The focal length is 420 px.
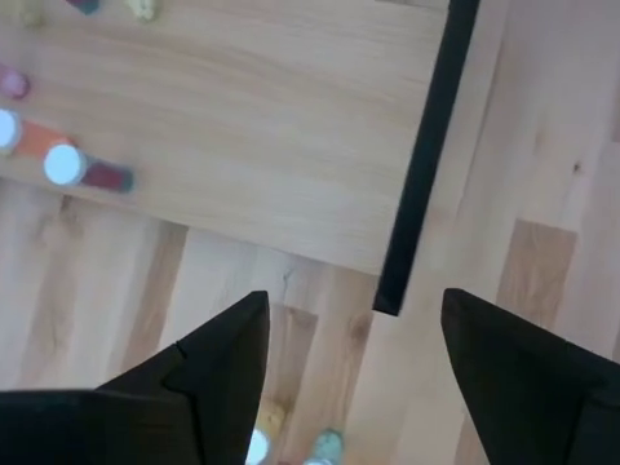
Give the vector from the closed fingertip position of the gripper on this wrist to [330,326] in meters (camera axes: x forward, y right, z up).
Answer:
(0.234, 0.005, -0.057)

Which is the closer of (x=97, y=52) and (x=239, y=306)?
(x=239, y=306)

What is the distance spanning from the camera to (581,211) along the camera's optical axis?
31.4 cm

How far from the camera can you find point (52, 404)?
0.04m

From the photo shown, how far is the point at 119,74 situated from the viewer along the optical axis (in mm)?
342

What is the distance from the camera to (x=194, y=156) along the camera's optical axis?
325 millimetres

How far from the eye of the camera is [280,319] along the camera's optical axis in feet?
1.15

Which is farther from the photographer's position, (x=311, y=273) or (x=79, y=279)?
(x=79, y=279)

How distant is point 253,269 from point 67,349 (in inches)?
7.63

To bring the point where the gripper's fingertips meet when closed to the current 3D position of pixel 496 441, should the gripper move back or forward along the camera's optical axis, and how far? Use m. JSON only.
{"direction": "back", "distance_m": 0.029}

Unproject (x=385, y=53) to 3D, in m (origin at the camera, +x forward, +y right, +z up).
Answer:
(0.303, 0.055, 0.130)

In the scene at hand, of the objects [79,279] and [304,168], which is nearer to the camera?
[304,168]

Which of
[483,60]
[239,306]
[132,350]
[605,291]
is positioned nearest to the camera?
[239,306]

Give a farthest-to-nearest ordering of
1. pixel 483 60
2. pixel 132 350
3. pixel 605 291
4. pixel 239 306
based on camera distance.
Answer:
pixel 132 350
pixel 483 60
pixel 605 291
pixel 239 306

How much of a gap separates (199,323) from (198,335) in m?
0.30

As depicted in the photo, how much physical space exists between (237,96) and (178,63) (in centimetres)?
5.7

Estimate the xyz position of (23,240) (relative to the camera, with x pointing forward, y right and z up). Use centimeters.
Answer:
(40.1, -27.4, -0.8)

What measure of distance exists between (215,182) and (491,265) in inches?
8.79

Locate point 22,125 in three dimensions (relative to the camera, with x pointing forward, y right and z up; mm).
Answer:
(290, -198, 73)

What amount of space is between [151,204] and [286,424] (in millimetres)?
209

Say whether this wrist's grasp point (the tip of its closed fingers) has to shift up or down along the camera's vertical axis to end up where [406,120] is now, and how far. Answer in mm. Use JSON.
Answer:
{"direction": "up", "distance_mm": 100}

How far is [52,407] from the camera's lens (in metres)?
0.04

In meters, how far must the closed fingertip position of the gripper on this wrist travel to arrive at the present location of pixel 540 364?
0.05

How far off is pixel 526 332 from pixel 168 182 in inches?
11.75

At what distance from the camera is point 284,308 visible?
35.1 centimetres

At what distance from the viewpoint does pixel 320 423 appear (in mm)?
340

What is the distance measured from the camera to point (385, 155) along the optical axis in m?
0.30
